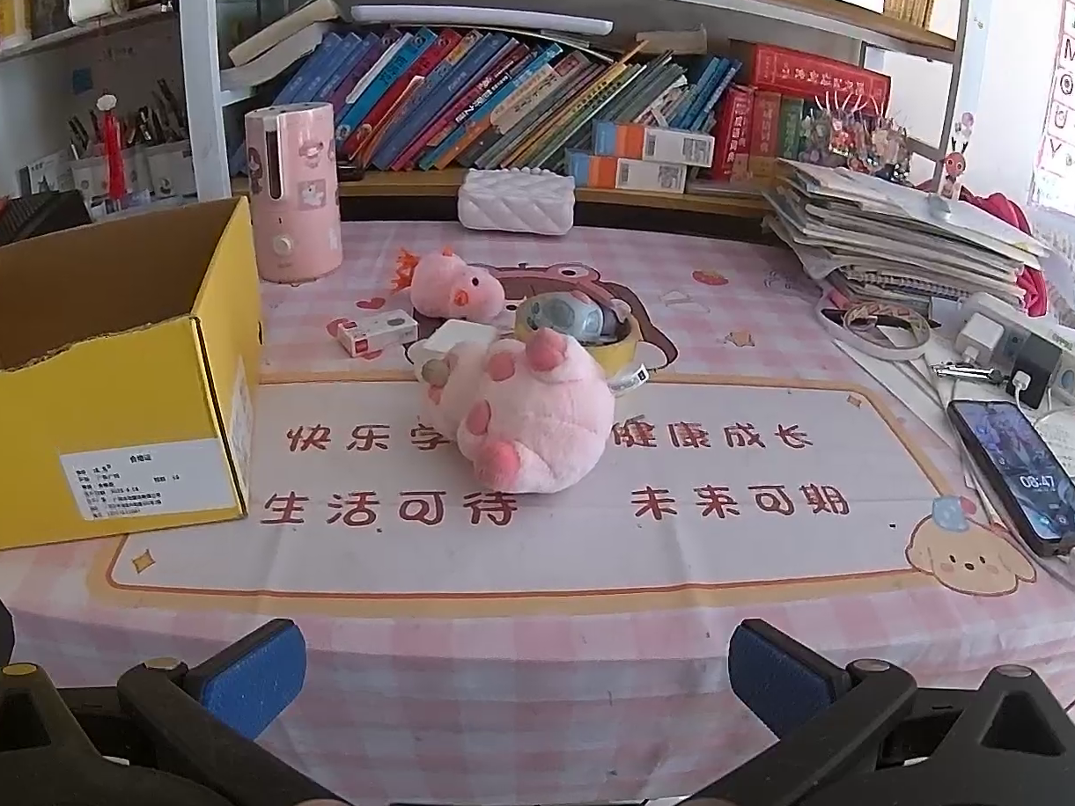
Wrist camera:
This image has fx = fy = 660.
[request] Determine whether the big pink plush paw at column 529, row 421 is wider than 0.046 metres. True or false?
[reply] true
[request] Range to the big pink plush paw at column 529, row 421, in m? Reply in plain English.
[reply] In camera coordinates, the big pink plush paw at column 529, row 421 has a depth of 0.312 metres.
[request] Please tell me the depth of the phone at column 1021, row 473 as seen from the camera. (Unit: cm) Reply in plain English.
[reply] The depth of the phone at column 1021, row 473 is 36.2 centimetres.
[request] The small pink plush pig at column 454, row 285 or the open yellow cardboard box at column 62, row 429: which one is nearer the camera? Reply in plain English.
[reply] Looking at the small pink plush pig at column 454, row 285 and the open yellow cardboard box at column 62, row 429, what sits nearer the lens is the open yellow cardboard box.
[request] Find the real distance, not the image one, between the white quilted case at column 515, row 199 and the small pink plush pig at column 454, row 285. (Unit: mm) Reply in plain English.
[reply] The 3D distance between the white quilted case at column 515, row 199 and the small pink plush pig at column 454, row 285 comes to 225 millimetres.
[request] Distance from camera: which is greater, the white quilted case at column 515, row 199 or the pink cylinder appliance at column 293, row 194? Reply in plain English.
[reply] Between the white quilted case at column 515, row 199 and the pink cylinder appliance at column 293, row 194, the greater distance from the camera belongs to the white quilted case.
